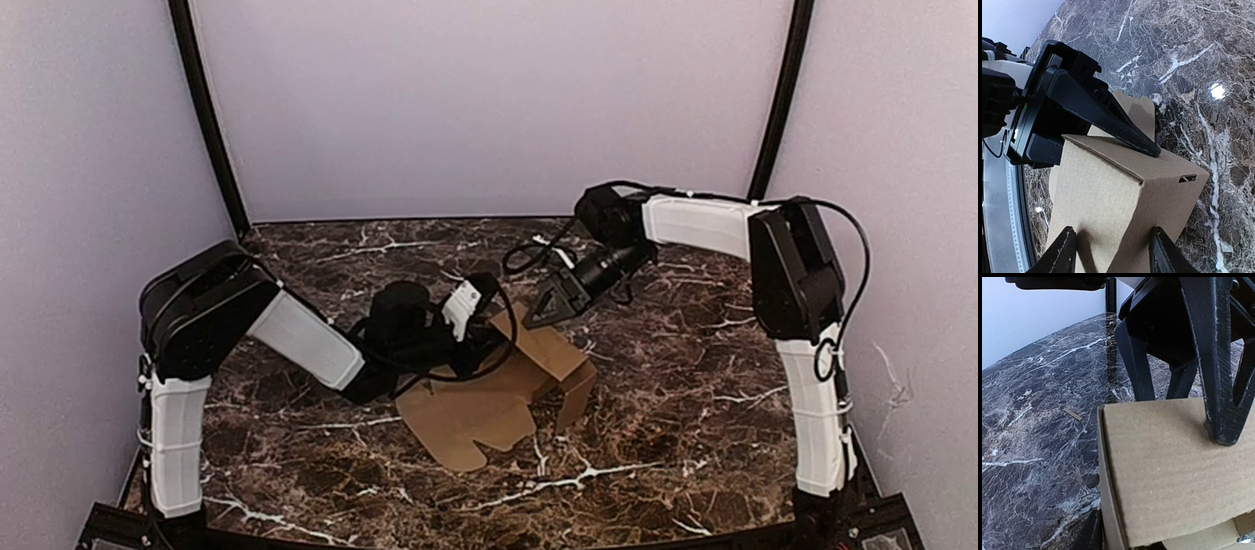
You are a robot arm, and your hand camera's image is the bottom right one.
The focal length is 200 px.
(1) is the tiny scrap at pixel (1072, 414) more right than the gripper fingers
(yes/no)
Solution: No
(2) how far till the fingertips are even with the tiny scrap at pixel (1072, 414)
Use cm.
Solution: 14.9 cm
